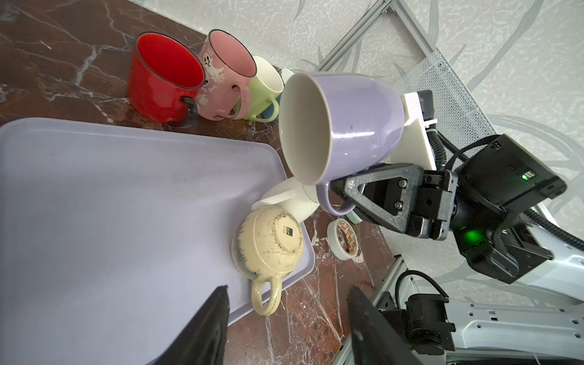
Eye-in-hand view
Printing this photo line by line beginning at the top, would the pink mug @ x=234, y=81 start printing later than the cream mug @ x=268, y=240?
no

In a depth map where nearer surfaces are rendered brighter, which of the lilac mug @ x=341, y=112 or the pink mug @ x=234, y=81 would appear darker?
the pink mug

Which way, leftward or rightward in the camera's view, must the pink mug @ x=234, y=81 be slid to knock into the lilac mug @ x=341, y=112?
rightward

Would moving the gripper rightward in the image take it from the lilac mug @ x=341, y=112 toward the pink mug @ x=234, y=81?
no

